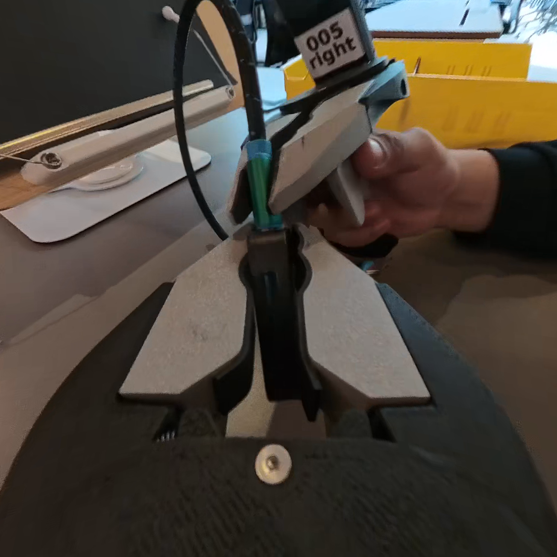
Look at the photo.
Could you tell me how far apart the spot at (178, 240) and the spot at (481, 43) really are in cm? No need to be exact. Number only.
Answer: 49
What's the depth to the spot at (481, 43) in cm? No need to be exact. Number only.
Answer: 39
Find the distance between the spot at (96, 82) and the camera. Report lengths in cm. No need to be exact. Number only.
Answer: 23
hey which is further back, the spot at (178, 240) or the spot at (243, 196)
Answer: spot at (178, 240)
the depth at the spot at (87, 149) in cm? No need to be exact. Number only.
Answer: 21
